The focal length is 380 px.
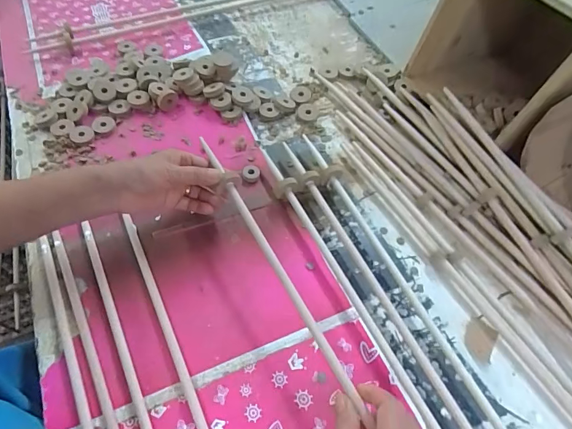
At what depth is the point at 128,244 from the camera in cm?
47.4

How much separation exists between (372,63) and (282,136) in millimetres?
256

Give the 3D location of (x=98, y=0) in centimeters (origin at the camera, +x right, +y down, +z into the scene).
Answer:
(-39.9, -45.5, 77.3)

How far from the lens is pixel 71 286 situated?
43.8cm

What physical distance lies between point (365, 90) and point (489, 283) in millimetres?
366

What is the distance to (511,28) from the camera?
2.287 feet

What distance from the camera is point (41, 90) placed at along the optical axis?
615 millimetres

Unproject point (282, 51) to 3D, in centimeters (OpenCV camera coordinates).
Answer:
(-0.9, -31.4, 73.1)

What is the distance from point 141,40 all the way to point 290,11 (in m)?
0.314

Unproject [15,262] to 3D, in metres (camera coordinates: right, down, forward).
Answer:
(-0.514, 0.090, 0.676)

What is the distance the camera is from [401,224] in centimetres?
53.7

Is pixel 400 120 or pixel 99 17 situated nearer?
pixel 400 120

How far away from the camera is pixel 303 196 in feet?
1.784

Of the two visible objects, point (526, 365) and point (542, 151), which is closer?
point (526, 365)

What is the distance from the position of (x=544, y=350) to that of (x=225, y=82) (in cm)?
57.7

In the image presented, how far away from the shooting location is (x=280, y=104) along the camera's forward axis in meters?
0.636

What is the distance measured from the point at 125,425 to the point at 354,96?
1.909ft

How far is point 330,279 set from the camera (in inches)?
19.06

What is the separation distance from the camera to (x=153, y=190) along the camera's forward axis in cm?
42.9

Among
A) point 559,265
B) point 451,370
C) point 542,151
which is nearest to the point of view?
point 451,370

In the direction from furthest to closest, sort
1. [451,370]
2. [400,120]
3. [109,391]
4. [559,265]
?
[400,120] > [559,265] > [451,370] > [109,391]

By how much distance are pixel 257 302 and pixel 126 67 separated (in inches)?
18.60
